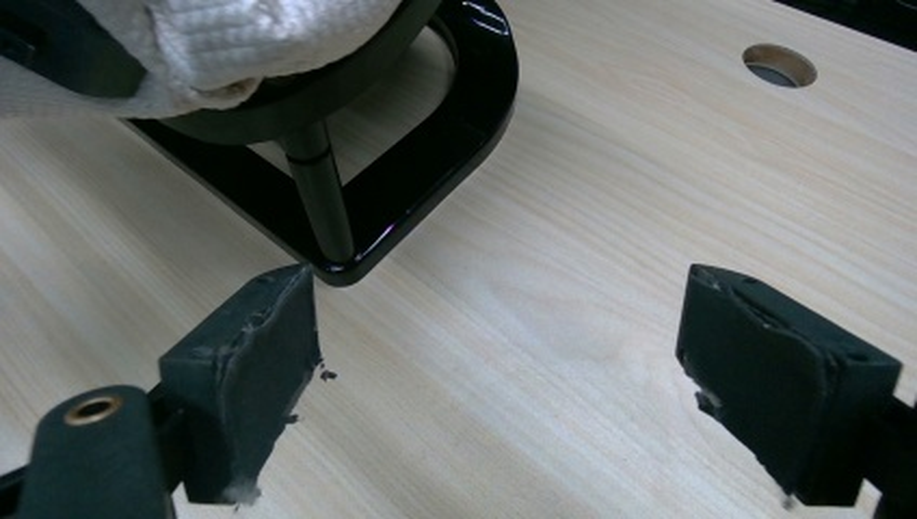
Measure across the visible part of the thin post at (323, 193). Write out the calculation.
True size ≈ 1.5 cm
Edges: (301, 199), (341, 189)
Size in the image = √((341 - 301)² + (199 - 189)²) = 41 px
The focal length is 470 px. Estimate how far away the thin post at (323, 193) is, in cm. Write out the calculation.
Distance from the camera = focal length · true size / size in the image = 470 · 1.5 / 41 = 17.2 cm
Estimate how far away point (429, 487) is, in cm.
17.6
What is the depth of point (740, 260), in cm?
23.8
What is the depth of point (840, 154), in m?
0.28
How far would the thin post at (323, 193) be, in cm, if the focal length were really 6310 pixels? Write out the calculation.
Distance from the camera = focal length · true size / size in the image = 6310 · 1.5 / 41 = 230.9 cm
